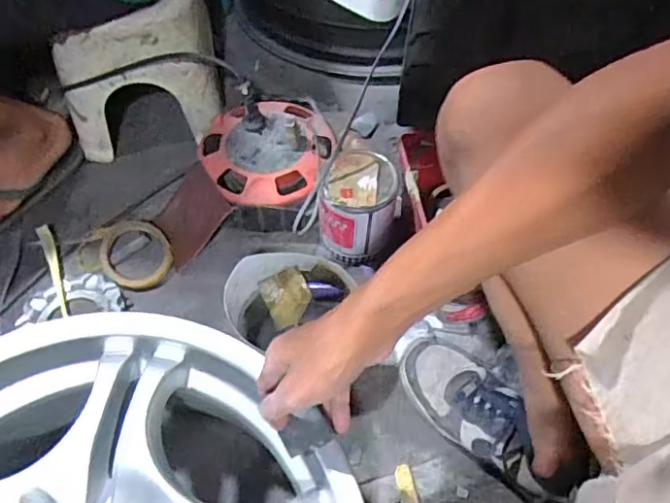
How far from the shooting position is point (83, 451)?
0.50 m

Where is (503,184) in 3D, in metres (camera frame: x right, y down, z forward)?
(0.101, -0.041, 0.345)

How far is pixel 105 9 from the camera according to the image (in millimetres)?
705

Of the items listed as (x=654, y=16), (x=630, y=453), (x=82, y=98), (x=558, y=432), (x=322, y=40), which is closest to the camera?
(x=630, y=453)

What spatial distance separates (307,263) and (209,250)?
0.16 metres

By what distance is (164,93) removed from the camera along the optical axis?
0.83 meters

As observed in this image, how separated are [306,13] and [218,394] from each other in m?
0.67

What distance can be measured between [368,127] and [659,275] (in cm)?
64.9

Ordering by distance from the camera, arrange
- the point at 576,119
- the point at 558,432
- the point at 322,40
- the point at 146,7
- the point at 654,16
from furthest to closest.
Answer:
the point at 322,40, the point at 146,7, the point at 654,16, the point at 558,432, the point at 576,119

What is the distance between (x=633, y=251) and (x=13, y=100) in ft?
2.53

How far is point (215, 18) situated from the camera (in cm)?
103.2

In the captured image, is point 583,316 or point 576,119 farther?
point 583,316

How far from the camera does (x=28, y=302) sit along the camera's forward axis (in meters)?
0.76

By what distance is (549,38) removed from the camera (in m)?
0.66

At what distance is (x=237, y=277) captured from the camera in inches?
27.04

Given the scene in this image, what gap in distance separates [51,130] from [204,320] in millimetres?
351

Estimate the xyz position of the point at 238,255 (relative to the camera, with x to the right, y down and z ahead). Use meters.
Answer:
(-0.138, 0.006, 0.818)

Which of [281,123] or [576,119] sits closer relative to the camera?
[576,119]

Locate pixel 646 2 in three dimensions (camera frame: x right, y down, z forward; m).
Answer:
(0.343, -0.275, 0.633)

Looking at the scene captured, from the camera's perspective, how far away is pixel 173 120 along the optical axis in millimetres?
868

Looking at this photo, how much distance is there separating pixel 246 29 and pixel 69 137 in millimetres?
378

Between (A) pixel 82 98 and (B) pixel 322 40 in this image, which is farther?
(B) pixel 322 40

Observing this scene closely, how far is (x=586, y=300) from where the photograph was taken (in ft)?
1.29
